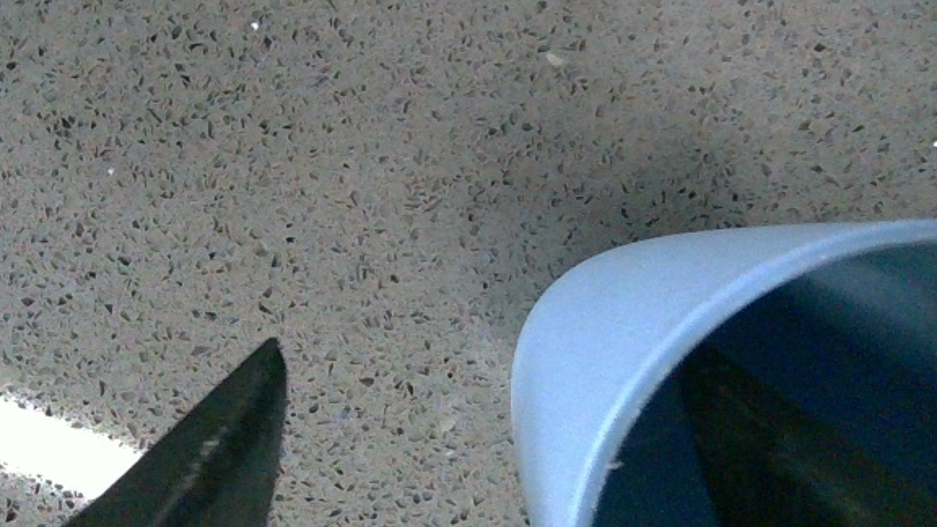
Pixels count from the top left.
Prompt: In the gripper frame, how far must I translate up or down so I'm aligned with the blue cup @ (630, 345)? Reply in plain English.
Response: For the arm to point straight at the blue cup @ (630, 345), its up/down shift in the gripper's own frame is 2.2 cm up.

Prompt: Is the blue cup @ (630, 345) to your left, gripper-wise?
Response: no

